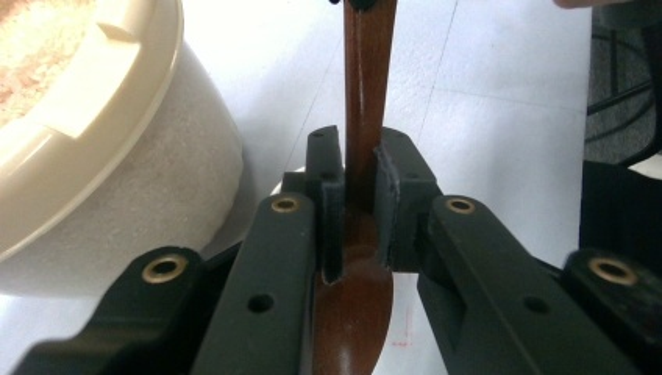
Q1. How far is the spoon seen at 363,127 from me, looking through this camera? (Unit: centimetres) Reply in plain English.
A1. The distance from the camera to the spoon seen at 363,127 is 9.9 centimeters.

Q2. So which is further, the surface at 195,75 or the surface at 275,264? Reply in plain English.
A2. In this photo, of the surface at 195,75 and the surface at 275,264, the more distant one is the surface at 195,75.

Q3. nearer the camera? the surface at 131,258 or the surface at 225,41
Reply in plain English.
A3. Between the surface at 131,258 and the surface at 225,41, the one that comes first in depth is the surface at 131,258.

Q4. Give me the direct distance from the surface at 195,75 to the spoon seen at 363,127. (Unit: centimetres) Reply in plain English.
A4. The 3D distance between the surface at 195,75 and the spoon seen at 363,127 comes to 13.0 centimeters.

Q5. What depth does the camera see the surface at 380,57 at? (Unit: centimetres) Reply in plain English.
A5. The surface at 380,57 lies at roughly 9.0 centimeters from the camera.

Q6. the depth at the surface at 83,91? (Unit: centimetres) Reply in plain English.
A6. The surface at 83,91 sits 11.5 centimeters from the camera.

